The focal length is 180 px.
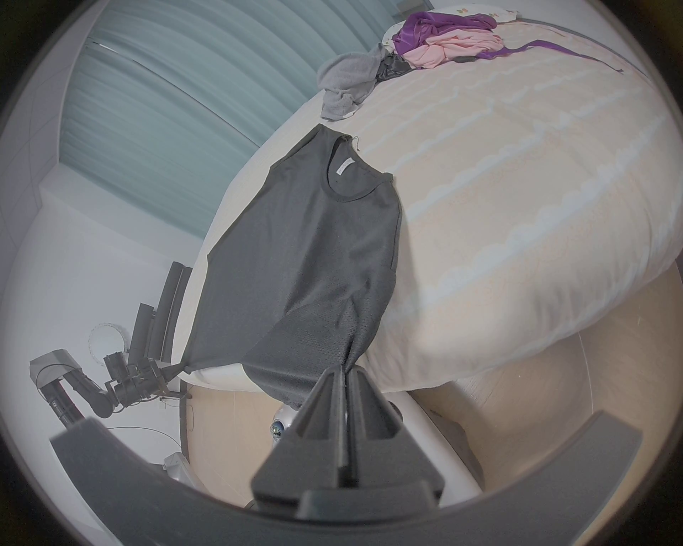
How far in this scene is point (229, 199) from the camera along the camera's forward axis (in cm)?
88.2

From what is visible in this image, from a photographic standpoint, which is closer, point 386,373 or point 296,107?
point 386,373

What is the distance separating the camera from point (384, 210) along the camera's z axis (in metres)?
0.171

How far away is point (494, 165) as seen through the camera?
0.119 metres

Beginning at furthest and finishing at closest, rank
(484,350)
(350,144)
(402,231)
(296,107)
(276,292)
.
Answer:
(296,107)
(350,144)
(276,292)
(402,231)
(484,350)

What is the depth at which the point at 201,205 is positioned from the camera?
1773mm

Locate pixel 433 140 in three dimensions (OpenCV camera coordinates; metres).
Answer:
(0.108, -0.155, 0.173)

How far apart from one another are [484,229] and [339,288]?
0.414ft

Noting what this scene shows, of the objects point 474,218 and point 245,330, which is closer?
point 474,218

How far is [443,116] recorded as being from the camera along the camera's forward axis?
17.5cm

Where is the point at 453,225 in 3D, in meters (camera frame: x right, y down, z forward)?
(0.089, -0.038, 0.131)

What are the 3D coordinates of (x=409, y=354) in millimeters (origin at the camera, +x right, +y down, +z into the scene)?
(50, 61, 125)

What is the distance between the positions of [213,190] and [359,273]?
224.3 centimetres

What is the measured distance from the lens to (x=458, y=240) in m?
0.124

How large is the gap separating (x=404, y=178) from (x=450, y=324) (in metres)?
0.153

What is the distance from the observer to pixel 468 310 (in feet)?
0.351

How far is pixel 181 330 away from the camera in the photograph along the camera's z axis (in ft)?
1.988

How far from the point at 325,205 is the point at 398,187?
92mm

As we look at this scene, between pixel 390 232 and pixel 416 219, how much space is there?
2.7 centimetres

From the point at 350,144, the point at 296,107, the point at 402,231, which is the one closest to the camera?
the point at 402,231

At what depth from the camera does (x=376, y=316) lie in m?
0.120

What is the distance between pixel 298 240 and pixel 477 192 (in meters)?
0.202
